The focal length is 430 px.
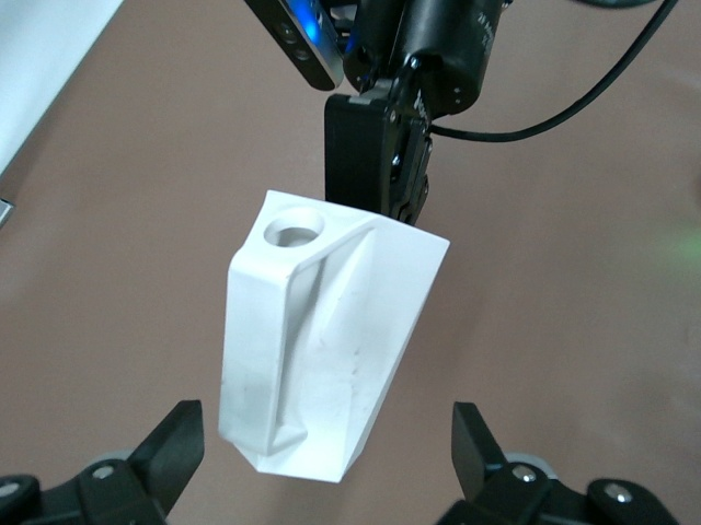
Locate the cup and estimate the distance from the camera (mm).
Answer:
(319, 351), 189 mm

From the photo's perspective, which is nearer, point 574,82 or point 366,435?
point 366,435

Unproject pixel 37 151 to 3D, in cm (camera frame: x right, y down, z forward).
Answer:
(-43.3, -15.9, 57.6)

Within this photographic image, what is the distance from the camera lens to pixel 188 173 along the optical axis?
0.590 m

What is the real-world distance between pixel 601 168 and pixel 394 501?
568mm

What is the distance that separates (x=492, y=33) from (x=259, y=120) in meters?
0.438

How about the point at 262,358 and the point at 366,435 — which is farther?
the point at 366,435

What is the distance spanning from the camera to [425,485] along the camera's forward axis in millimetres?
544

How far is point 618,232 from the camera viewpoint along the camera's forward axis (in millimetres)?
631

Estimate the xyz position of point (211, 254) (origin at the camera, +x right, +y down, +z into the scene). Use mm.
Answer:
(-192, -17, 572)

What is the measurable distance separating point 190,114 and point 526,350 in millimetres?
581

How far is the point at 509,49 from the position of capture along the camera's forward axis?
0.670 metres

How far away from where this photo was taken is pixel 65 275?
0.550 metres

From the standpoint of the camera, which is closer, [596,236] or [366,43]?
[366,43]

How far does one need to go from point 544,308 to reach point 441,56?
1.538 feet

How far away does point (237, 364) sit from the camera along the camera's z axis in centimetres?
17.8

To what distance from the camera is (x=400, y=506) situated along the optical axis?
53.6 centimetres

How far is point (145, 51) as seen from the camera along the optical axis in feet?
2.022
